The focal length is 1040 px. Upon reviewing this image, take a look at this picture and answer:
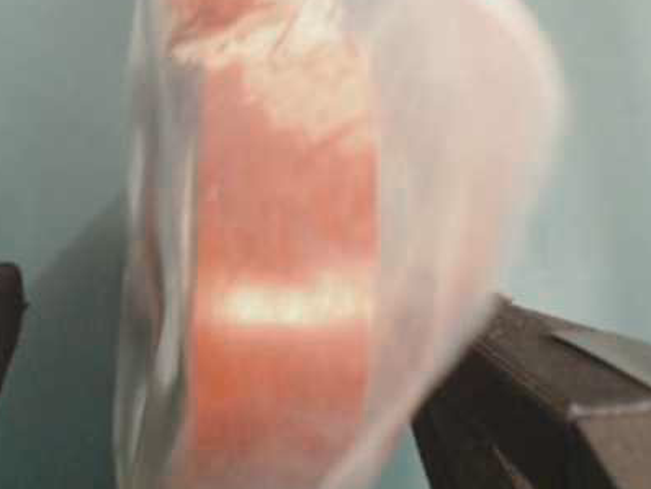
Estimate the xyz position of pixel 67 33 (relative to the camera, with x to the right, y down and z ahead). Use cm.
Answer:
(-6.5, -5.4, 25.9)

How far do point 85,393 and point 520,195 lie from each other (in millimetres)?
108

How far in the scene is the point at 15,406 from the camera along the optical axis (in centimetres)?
21.4

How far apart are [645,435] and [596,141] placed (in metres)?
0.180

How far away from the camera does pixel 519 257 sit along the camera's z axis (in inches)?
9.17

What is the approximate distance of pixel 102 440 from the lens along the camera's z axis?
0.214m

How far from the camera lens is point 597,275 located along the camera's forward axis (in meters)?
0.233

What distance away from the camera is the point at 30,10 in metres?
0.261

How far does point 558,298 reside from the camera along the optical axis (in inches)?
8.95

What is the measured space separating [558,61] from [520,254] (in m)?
0.069

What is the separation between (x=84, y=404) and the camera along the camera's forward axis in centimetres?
21.7

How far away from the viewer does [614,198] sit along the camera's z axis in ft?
0.818

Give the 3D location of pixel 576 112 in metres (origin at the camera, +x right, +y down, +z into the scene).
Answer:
(0.063, -0.033, 0.266)

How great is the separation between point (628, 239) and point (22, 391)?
0.454 feet

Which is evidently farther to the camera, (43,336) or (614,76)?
(614,76)

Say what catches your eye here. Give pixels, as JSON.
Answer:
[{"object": "bag", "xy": [300, 259]}]
